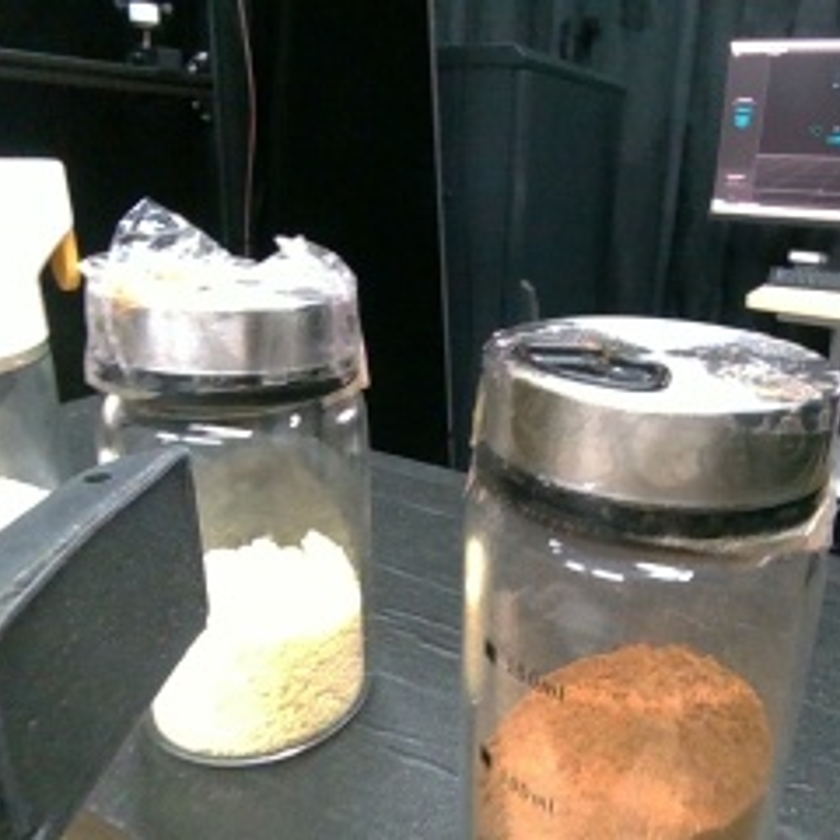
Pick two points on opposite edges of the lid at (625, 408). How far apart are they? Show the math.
Physical size ~ 4.9 cm
Endpoints: (482, 393), (833, 432)
Size in pixels = sqrt((833 - 482)**2 + (432 - 393)**2) = 353 px
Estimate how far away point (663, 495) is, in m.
0.097
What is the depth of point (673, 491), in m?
0.097
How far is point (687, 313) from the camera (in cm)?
205.8
